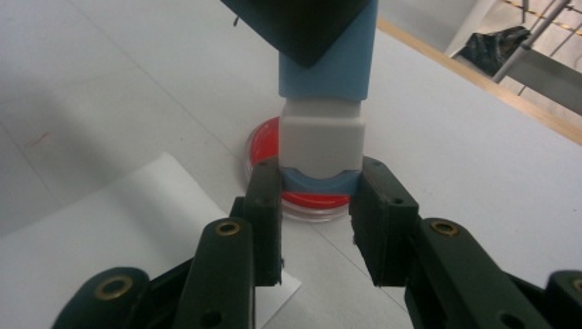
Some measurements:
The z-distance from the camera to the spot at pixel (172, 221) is 5.9 inches.
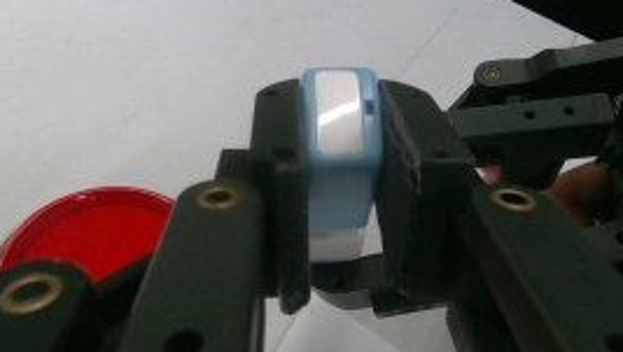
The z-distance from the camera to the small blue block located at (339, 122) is 4.1 inches.
